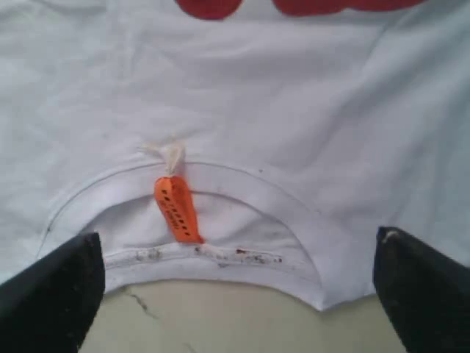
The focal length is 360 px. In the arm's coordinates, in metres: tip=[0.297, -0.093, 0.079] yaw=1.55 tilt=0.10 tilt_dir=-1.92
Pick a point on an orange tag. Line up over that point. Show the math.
Orange tag: pixel (172, 193)
Where the gripper would land: (252, 164)
Offset right in the image ≈ -0.044 m
Offset up in the image ≈ -0.014 m
Image right, in the arm's axes = (cos(yaw), sin(yaw)) = (cos(1.55), sin(1.55)) = (0.021, 1.000)
Image up, in the arm's axes = (-sin(yaw), cos(yaw)) = (-1.000, 0.021)
Move = offset right · image right + offset up · image up = -0.044 · (0.021, 1.000) + (-0.014) · (-1.000, 0.021) = (0.013, -0.044) m
Goal = tip + move = (0.297, -0.093) + (0.013, -0.044) = (0.310, -0.137) m
Distance to move = √(0.013² + (-0.044)²) = 0.046 m
Lined up already (within 0.02 m)? 0.046 ≥ 0.02, so no
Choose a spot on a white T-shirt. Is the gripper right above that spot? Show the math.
White T-shirt: pixel (322, 126)
Where the gripper would land: (252, 164)
Offset right in the image ≈ 0.038 m
Offset up in the image ≈ 0.023 m
Image right, in the arm's axes = (cos(yaw), sin(yaw)) = (cos(1.55), sin(1.55)) = (0.021, 1.000)
Image up, in the arm's axes = (-sin(yaw), cos(yaw)) = (-1.000, 0.021)
Move = offset right · image right + offset up · image up = 0.038 · (0.021, 1.000) + 0.023 · (-1.000, 0.021) = (-0.022, 0.038) m
Goal = tip + move = (0.297, -0.093) + (-0.022, 0.038) = (0.275, -0.055) m
Distance to move = √((-0.022)² + 0.038²) = 0.044 m
Lined up (within 0.02 m)? 0.044 ≥ 0.02, so no
